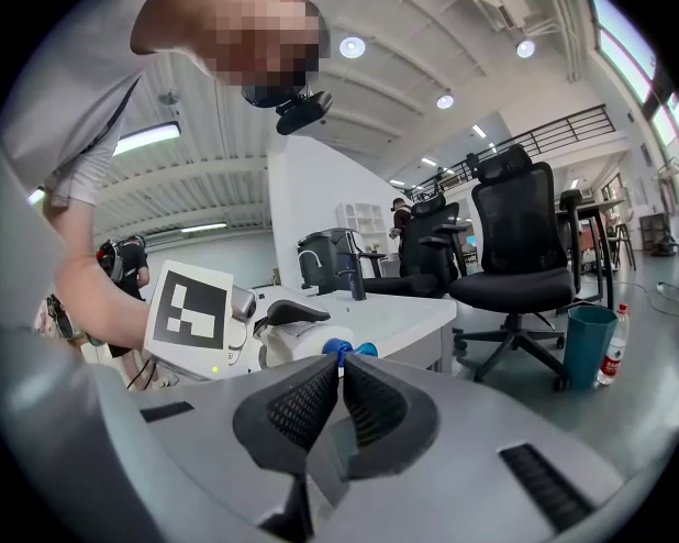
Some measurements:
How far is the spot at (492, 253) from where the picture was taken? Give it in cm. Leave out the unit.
76.4
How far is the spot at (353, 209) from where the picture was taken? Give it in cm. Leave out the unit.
316.0
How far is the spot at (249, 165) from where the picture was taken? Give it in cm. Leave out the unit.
217.3
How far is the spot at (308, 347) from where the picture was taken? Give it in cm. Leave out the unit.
17.5
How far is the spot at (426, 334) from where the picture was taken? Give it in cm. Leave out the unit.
30.1
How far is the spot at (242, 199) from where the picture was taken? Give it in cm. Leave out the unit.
333.1
